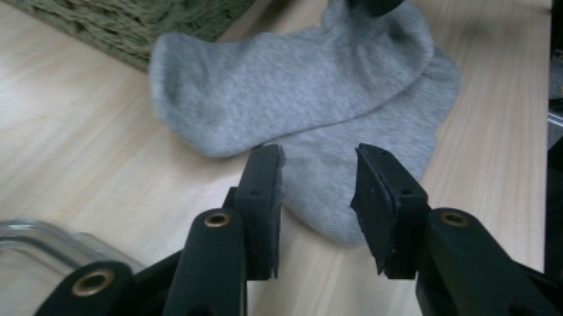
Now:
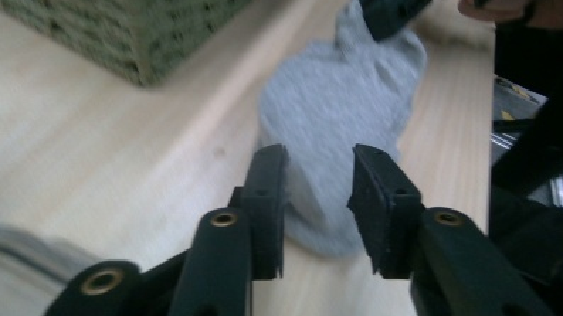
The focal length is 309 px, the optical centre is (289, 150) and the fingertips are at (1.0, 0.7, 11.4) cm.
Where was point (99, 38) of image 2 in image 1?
[119, 35]
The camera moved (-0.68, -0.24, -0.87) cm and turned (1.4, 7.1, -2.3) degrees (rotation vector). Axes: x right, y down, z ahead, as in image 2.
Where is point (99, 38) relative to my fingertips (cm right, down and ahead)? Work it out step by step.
Same point in image 1: (119, 35)
Lens distortion: small
Without the rotation = (119, 35) rotated by (-1.4, -7.1, 2.3) degrees = (72, 27)
Shift in x = 72 - 99 = -27 px
Pixels from centre = 72 - 289 = -217 px
Depth = (focal length * move right - pixels from centre * move ahead) / shift = (309 * (-0.68) - (-217) * (-0.87)) / (-27) = (-210.12 - 188.79) / (-27) = -398.91 / (-27) = 14.8 cm
Right of the camera = (x - centre x) * depth / focal length = (99 - 289) * 14.8 / 309 = -9.1 cm
Down from the camera = (y - centre y) * depth / focal length = (38 - 150) * 14.8 / 309 = -5.4 cm
From the fingertips = (right, down, depth) - fingertips = (-9.1, -5.4, 14.8) - (1.0, 0.7, 11.4) = (-10.1, -6.1, 3.4) cm
Between the fingers? no
